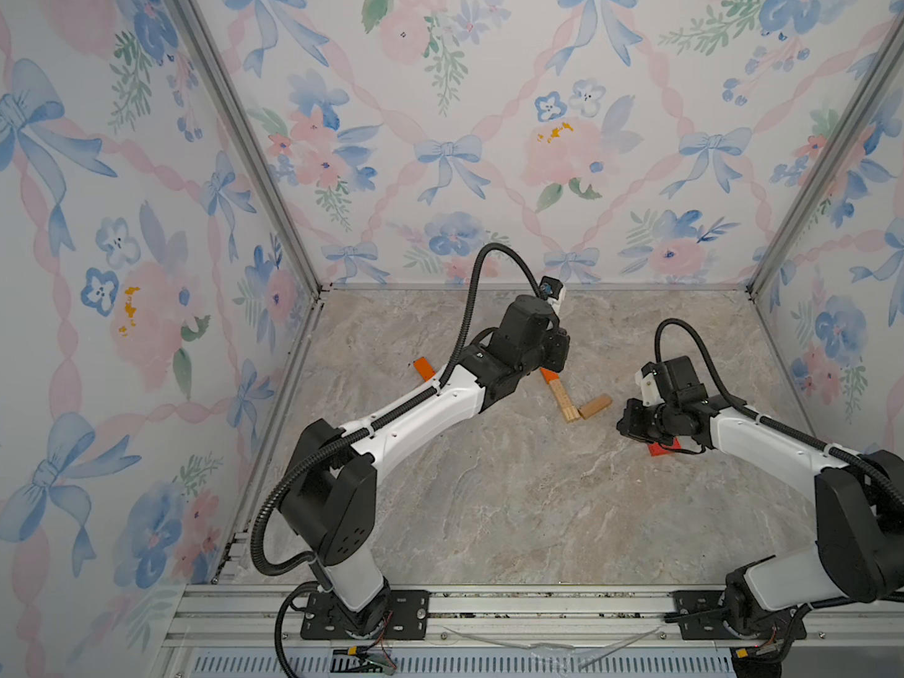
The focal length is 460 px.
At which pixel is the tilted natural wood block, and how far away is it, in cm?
(595, 405), 100.4 cm
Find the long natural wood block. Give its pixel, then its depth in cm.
(566, 404), 100.3 cm
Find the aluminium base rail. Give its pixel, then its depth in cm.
(603, 634), 74.5 cm
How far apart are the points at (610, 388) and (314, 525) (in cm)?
71.7
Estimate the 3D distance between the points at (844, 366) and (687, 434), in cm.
50.6
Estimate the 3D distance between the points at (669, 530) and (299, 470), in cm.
69.1
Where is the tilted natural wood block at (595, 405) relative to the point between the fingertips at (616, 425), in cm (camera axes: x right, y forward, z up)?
-2.5, 8.3, 2.6
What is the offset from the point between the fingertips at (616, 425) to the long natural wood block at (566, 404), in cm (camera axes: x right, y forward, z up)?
-9.0, 8.2, 3.0
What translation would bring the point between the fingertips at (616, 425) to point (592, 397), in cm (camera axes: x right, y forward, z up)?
-2.9, 10.0, 4.1
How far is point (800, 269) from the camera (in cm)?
109.5
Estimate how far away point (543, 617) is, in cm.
77.1
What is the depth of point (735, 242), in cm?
116.3
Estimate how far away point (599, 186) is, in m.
1.050
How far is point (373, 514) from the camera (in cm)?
48.4
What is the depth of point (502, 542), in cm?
83.9
